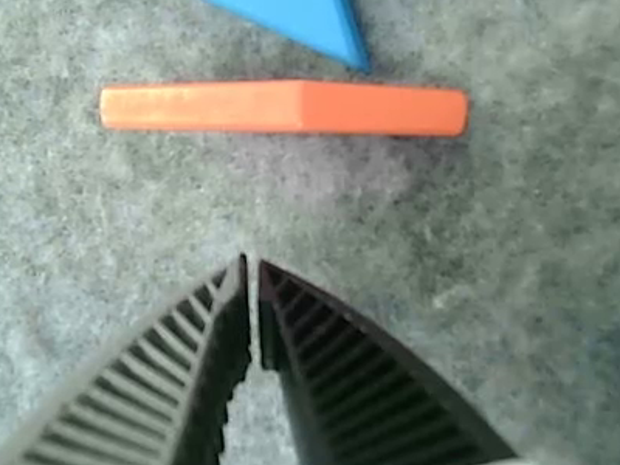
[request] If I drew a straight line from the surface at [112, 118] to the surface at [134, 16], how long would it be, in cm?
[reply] about 4.5cm
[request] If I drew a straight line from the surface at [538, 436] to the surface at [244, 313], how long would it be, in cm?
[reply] about 7.1cm
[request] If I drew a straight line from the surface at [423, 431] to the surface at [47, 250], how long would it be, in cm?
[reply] about 14.1cm
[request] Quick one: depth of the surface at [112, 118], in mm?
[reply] about 159mm
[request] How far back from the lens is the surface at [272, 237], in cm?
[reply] about 17.4cm
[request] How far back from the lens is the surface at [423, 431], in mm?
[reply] about 92mm
